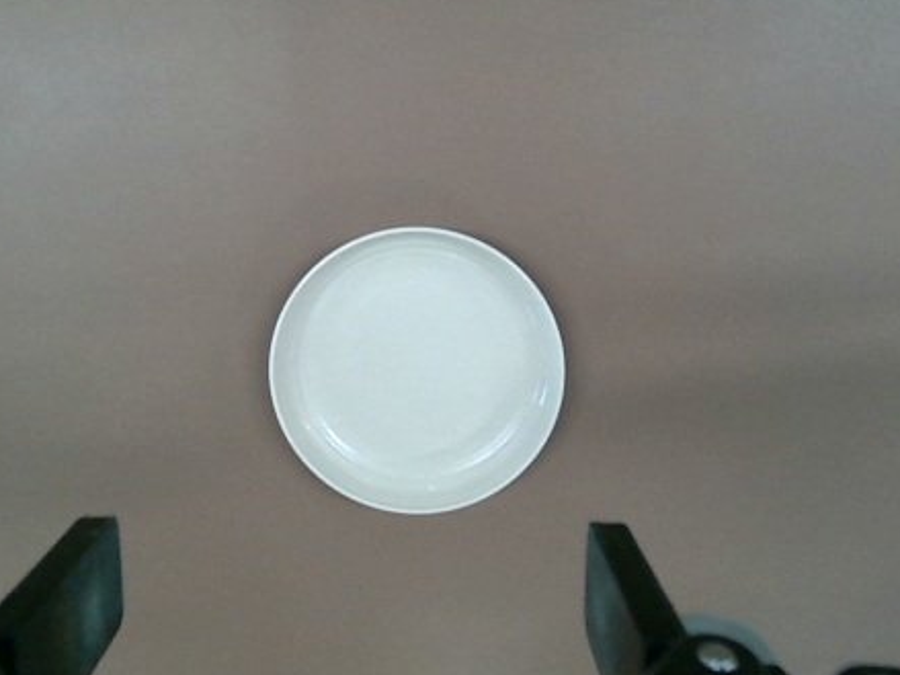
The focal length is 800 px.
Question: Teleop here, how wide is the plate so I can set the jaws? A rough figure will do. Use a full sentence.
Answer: The true width of the plate is 8 inches.

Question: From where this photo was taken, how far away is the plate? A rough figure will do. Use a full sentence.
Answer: The camera sees the plate at a depth of 22 inches.

